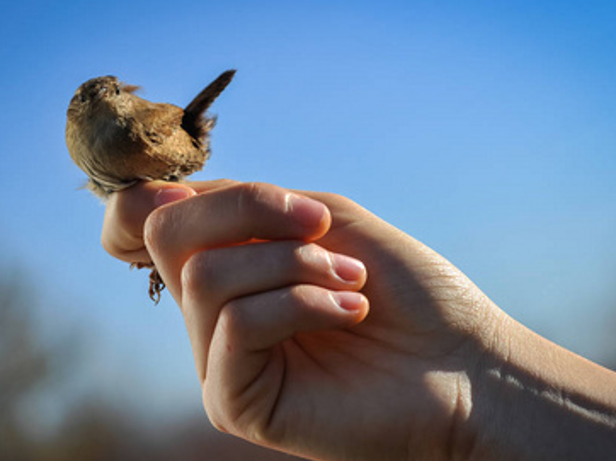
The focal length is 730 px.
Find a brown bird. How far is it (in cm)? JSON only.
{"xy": [138, 138], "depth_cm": 20.4}
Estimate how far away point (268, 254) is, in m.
0.142
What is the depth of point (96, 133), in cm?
20.7
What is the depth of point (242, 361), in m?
0.142
